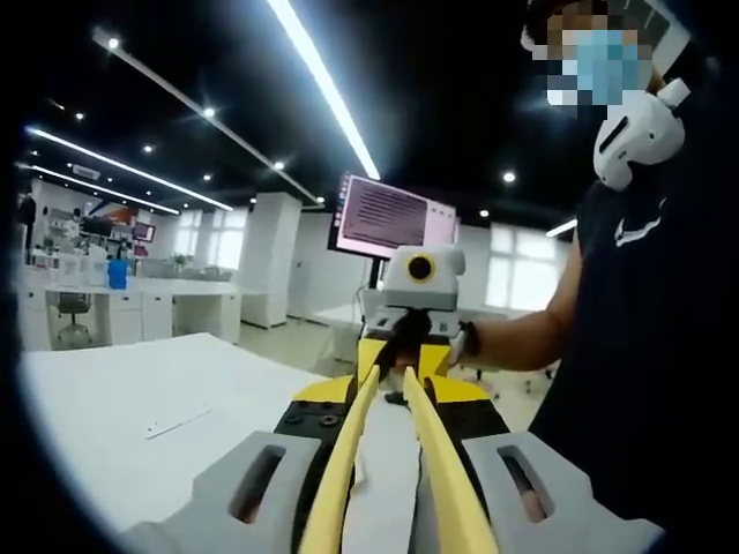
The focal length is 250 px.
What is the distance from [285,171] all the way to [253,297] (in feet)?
7.441

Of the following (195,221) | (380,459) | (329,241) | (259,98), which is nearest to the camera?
(380,459)

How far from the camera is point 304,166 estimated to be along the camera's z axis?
3.564 meters

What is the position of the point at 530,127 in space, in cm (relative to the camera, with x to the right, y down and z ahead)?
(161.8, -165.0, 205.6)

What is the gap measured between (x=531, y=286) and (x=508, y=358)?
16.203 ft

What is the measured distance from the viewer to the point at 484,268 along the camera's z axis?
15.224 ft

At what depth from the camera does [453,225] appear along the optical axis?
47.66 inches

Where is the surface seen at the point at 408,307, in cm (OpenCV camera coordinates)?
(2.0, 3.5, 24.3)

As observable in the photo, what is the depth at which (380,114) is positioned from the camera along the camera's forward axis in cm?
234.8

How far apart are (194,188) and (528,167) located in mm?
6628

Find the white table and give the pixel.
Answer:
(127, 405)

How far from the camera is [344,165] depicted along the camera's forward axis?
3544 millimetres

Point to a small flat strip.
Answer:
(165,431)

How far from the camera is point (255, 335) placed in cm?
343.4

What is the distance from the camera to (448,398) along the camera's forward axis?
8.2 cm

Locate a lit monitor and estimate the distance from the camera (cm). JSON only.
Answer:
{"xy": [390, 219], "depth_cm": 104.9}

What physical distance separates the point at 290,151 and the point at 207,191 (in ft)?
9.838

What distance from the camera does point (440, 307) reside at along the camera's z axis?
0.772 ft

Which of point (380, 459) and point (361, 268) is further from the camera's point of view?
point (361, 268)

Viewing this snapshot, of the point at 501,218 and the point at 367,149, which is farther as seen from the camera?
the point at 501,218
